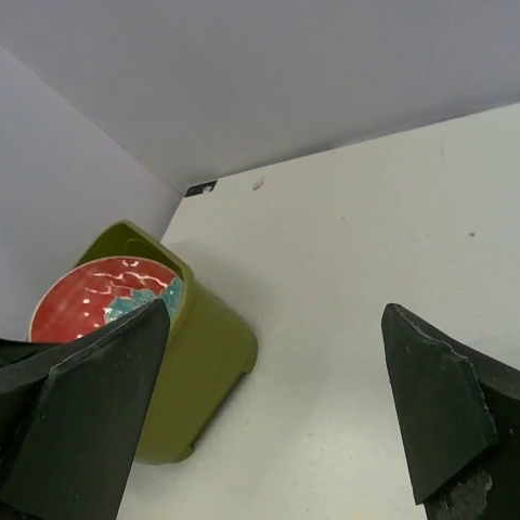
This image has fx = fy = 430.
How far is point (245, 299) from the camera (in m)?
0.702
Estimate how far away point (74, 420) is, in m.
0.086
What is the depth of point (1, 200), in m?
0.778
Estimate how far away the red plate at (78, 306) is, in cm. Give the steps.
Real size ≈ 18.4 cm
Opposite edges: (30, 328), (152, 262)
Size in the image = √((152 − 30)² + (328 − 262)²) = 139 px
Depth = focal length × real size ÷ size in the image = 430 × 18.4 ÷ 139 = 56.9 cm
